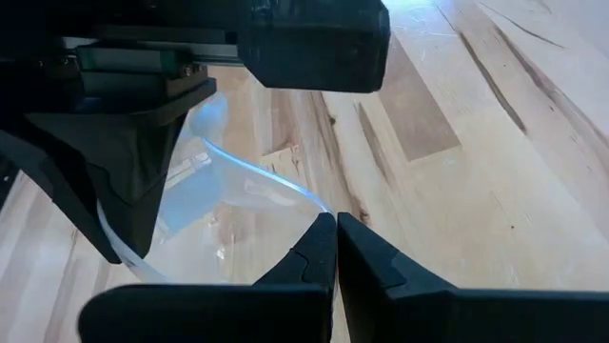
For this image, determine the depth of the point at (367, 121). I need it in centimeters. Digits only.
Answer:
28.9
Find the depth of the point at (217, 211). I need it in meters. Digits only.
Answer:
0.288
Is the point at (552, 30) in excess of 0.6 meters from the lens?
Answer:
No.
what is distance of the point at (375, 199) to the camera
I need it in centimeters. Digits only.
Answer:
24.6
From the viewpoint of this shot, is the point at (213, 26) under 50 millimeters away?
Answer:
No.
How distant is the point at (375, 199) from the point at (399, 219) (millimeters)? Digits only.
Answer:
25
